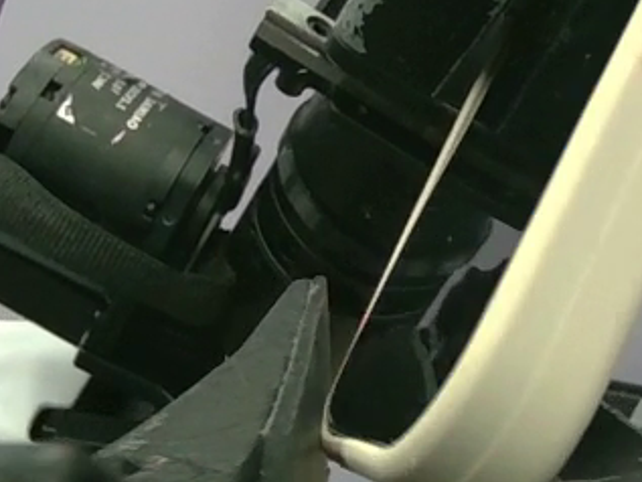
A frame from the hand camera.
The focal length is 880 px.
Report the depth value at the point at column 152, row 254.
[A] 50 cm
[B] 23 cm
[B] 23 cm
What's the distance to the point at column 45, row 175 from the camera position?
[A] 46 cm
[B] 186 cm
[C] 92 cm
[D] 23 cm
[D] 23 cm
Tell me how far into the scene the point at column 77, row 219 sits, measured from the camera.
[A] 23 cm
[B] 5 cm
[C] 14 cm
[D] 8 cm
[A] 23 cm
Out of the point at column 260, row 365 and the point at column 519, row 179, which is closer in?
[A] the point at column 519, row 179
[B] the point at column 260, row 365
[B] the point at column 260, row 365
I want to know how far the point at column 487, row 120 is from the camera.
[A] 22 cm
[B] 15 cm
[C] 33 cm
[B] 15 cm
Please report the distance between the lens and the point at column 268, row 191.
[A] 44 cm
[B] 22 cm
[B] 22 cm
